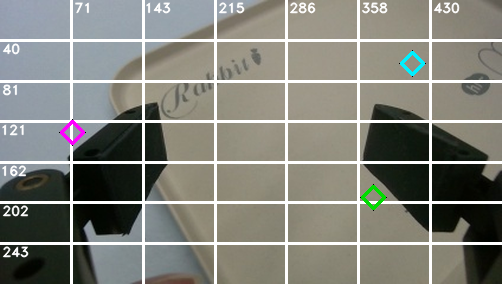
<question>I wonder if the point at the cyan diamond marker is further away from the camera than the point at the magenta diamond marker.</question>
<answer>Yes</answer>
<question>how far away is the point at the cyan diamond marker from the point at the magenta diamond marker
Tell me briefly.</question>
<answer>I'd say 29.6 centimeters.</answer>
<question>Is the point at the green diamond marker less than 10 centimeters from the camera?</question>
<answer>No</answer>
